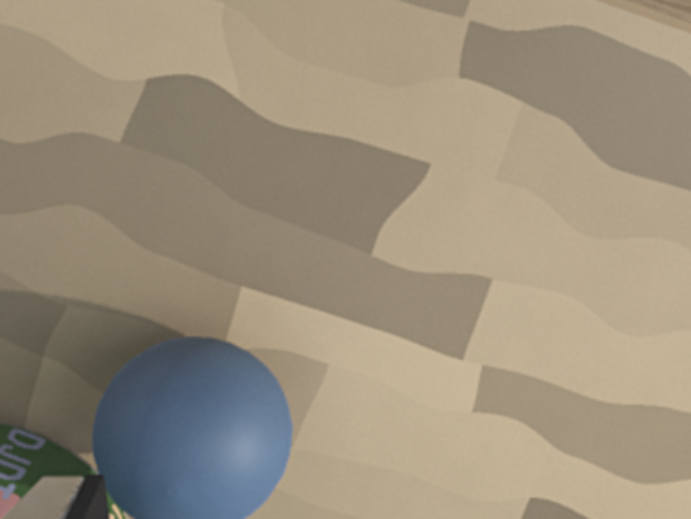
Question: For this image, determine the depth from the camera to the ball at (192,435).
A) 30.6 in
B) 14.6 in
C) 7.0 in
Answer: C

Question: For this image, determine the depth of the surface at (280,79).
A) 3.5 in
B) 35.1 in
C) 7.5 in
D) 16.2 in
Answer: C

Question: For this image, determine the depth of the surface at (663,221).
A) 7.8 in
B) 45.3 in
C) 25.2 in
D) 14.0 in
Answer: A

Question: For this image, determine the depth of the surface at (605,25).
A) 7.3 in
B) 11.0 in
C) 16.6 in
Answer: A

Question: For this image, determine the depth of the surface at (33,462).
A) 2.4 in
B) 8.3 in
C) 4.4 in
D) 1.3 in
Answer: B

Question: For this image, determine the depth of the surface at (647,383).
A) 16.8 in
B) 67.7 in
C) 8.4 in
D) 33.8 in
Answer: C

